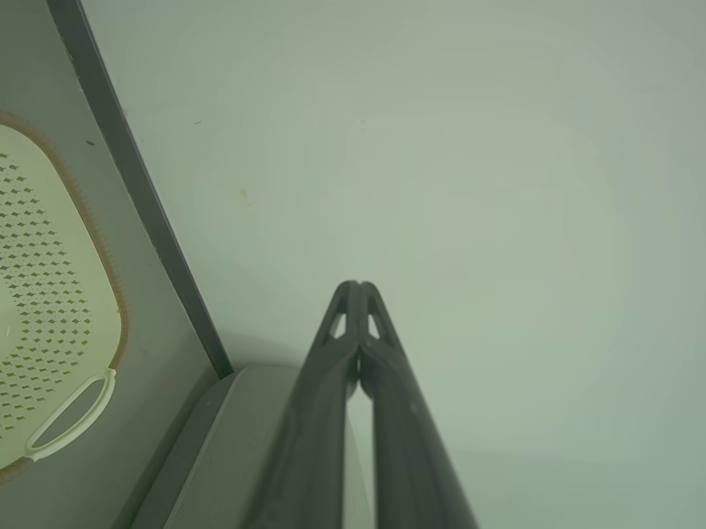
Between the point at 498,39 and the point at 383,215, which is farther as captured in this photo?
the point at 383,215

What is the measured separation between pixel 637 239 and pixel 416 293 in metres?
0.343

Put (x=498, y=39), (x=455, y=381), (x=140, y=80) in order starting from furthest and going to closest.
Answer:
1. (x=455, y=381)
2. (x=140, y=80)
3. (x=498, y=39)

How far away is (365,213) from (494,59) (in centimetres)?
28.2

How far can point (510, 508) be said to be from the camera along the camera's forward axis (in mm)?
876

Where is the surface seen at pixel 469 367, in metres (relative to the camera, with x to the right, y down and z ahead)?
(0.228, 0.202, 0.686)

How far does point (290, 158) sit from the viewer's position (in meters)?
0.580

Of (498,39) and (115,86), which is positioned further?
(115,86)

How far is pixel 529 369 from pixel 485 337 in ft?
0.371

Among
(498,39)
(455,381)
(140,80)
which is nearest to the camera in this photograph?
(498,39)

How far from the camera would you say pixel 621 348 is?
0.602 m

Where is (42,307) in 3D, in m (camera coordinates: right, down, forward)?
(-0.387, 0.053, 0.429)

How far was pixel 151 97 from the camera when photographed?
55.8 cm

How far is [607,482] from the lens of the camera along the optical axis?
2.543 ft

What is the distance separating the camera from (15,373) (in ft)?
1.367

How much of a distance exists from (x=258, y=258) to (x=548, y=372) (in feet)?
1.942

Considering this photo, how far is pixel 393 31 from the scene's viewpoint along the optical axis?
0.486m

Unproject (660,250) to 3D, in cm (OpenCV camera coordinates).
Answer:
(45.4, -2.2, 51.3)

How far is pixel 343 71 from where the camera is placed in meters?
0.515

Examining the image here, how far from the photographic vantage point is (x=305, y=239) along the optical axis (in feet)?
2.118

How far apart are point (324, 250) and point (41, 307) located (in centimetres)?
41.1

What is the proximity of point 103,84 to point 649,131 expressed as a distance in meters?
0.790
